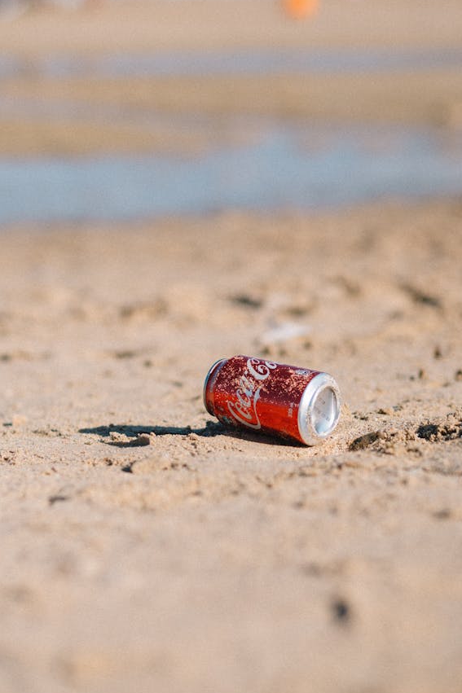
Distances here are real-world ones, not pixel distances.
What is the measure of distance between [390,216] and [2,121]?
175 inches

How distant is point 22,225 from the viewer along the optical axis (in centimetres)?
683

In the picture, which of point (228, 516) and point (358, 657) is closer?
point (358, 657)

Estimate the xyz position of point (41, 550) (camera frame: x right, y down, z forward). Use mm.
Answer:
(-418, 451, 2423)

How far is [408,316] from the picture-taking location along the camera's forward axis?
4582mm

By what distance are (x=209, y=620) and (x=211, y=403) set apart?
1.15 meters

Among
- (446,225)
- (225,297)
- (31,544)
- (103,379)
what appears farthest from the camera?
(446,225)

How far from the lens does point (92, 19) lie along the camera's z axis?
701 inches

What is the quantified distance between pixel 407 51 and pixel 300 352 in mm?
11734

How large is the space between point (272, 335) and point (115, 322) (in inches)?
28.9

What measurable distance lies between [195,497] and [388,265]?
310 centimetres

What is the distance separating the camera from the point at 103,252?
6.17 meters

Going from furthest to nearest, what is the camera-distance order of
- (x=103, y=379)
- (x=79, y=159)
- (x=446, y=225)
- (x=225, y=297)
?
1. (x=79, y=159)
2. (x=446, y=225)
3. (x=225, y=297)
4. (x=103, y=379)

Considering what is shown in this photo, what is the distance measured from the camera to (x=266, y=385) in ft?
10.2

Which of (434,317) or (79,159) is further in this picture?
(79,159)

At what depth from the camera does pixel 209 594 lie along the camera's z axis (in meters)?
2.21

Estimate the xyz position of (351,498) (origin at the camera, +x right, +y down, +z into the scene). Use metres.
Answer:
(0.29, 0.36, 2.61)

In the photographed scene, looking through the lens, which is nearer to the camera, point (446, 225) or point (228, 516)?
point (228, 516)

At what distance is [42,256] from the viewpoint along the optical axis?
610 centimetres

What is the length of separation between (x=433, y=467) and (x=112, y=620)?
103 cm

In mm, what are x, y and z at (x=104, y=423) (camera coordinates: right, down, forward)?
(-399, 242, 3455)

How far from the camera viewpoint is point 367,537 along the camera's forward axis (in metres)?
2.40

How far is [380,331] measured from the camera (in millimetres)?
4367
